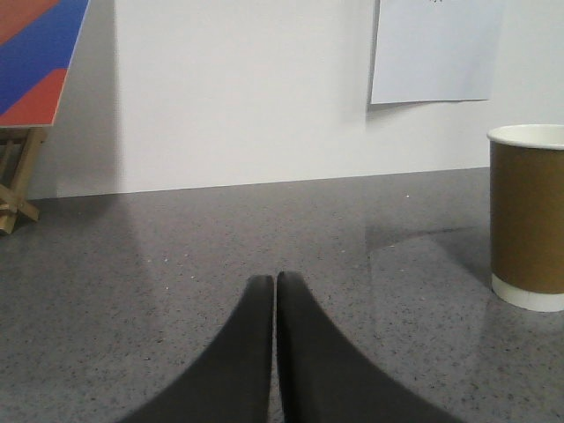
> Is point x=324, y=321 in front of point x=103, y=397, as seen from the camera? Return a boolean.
True
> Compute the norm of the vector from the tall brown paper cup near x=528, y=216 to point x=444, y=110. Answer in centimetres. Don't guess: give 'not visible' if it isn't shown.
Approximately 41.8 cm.
